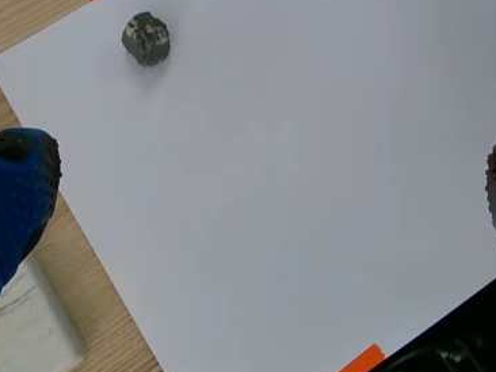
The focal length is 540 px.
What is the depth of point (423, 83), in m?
0.249
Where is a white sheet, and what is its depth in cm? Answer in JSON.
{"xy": [274, 189], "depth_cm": 23.5}
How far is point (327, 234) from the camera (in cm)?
23.0
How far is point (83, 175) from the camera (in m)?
0.237
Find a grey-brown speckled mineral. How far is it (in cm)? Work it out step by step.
Pixel: (145, 34)
Endpoints: (130, 21), (166, 58)
Size in the image = sqrt((166 - 130)^2 + (58 - 21)^2) = 52 px
Real size: about 2.3 cm
Depth = focal length * real size / size in the image = 540 * 2.3 / 52 = 23.9 cm
